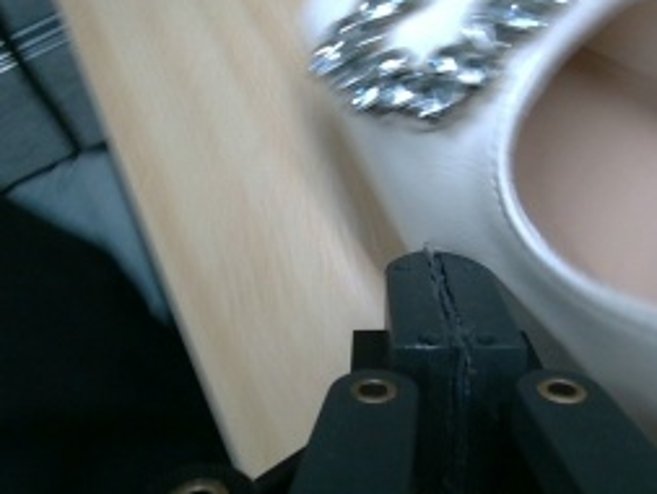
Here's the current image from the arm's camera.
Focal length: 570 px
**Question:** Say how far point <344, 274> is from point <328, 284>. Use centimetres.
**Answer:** 0.4 centimetres

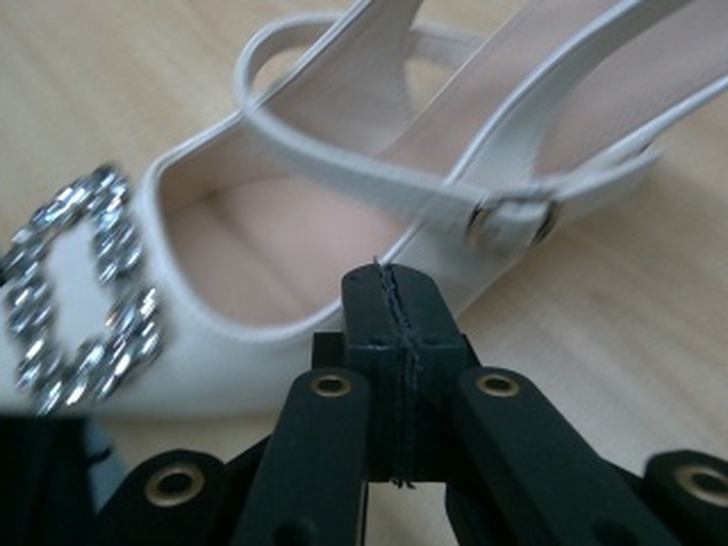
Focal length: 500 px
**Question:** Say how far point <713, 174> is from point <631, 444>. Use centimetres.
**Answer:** 9.5 centimetres

